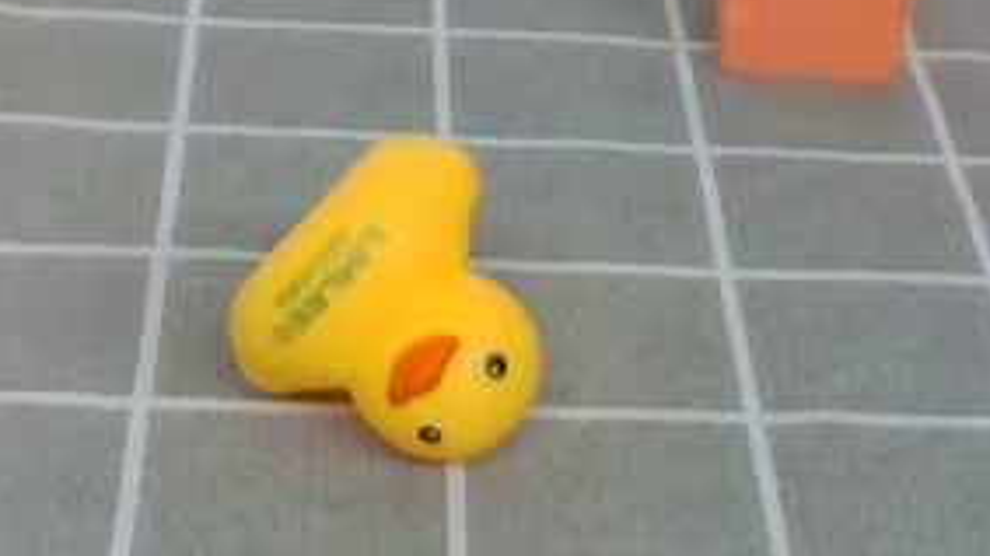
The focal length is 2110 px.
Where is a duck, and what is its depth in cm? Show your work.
Pixel: (372, 309)
Edges: (306, 218), (523, 421)
Apparent size = sqrt((523 - 306)**2 + (421 - 218)**2) = 297 px
Actual size ~ 4.4 cm
Depth = focal length * actual size / apparent size = 2110 * 4.4 / 297 = 31.3 cm
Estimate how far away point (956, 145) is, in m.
0.42
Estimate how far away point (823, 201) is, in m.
0.40
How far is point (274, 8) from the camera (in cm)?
43.4
